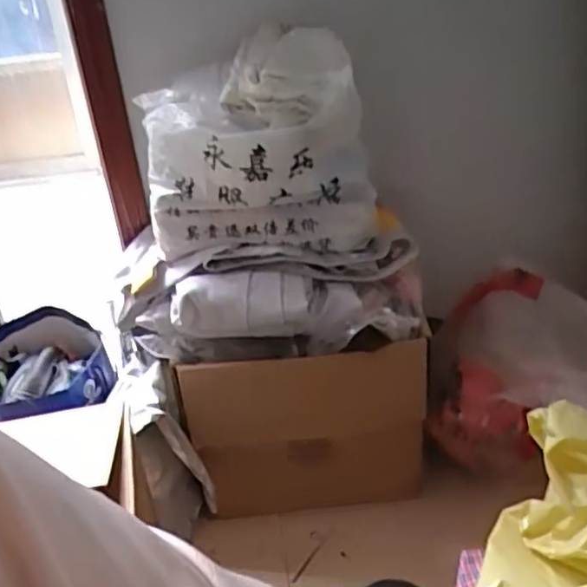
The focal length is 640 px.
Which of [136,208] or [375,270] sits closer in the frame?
[375,270]

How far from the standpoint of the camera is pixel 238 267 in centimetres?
102.3

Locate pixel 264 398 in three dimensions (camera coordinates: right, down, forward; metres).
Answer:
(-0.047, 0.169, 1.024)

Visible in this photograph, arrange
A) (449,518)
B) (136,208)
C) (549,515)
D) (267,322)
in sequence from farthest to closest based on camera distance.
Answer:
(136,208), (449,518), (267,322), (549,515)

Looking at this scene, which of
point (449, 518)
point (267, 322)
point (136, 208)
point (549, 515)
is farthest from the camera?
point (136, 208)

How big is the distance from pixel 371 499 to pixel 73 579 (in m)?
1.046

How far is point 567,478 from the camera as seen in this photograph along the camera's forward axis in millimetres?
550

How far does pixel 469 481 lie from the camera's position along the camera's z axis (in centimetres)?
109.9

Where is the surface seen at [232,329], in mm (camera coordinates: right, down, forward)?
(-94, 57, 992)

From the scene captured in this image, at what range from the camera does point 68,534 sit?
8.43 inches

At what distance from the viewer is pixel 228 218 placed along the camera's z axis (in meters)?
1.020

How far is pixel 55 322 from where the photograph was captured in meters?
1.278

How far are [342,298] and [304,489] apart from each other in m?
0.376

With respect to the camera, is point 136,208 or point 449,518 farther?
point 136,208

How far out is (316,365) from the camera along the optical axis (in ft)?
3.289

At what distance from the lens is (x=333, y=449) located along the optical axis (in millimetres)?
1067

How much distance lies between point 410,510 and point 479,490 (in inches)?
5.05

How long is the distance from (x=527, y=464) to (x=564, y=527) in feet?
1.636

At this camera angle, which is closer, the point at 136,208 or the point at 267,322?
the point at 267,322

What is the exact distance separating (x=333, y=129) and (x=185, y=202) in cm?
28.1

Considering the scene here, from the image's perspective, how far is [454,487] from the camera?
1114 mm

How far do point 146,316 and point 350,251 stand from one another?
0.349m

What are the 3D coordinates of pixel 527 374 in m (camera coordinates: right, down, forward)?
(0.360, 0.124, 0.977)
